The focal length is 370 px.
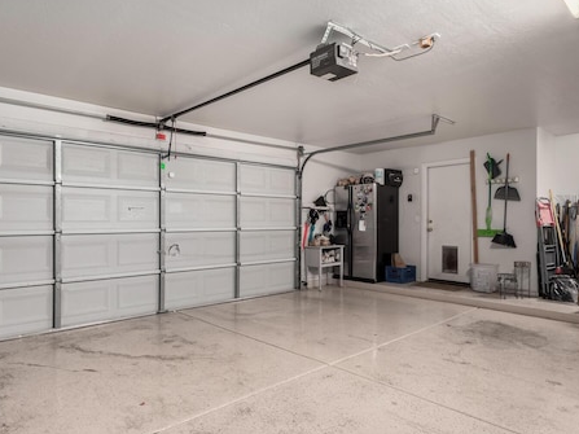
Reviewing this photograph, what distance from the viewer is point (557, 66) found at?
3.42 metres

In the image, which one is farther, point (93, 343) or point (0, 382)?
point (93, 343)

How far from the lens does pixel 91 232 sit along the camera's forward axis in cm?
446

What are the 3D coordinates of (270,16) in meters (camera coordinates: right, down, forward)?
(-0.13, -1.37, 2.55)

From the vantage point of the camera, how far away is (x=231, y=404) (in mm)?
2524

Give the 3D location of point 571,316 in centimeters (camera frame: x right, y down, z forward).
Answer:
(340, 120, 455)

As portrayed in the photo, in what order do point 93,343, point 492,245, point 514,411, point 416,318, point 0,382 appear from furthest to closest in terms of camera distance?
point 492,245, point 416,318, point 93,343, point 0,382, point 514,411

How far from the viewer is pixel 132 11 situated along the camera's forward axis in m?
2.51

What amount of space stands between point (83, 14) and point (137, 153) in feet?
8.07

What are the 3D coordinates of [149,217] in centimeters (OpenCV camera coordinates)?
(-186, 0, 497)

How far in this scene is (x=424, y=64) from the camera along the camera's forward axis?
3357mm

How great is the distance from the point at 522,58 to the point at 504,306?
3.29m

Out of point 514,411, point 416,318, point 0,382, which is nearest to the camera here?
point 514,411

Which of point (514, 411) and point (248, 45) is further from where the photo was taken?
point (248, 45)

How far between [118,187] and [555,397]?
15.7 feet

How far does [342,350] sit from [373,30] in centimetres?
276

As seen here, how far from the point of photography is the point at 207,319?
4.74m

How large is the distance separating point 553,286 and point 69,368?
6.08 metres

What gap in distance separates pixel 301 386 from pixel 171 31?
282 cm

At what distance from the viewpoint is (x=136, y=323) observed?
4573 millimetres

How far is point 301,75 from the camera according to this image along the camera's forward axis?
11.8ft

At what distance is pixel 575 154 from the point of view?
6.05 meters

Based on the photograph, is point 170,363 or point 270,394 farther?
point 170,363
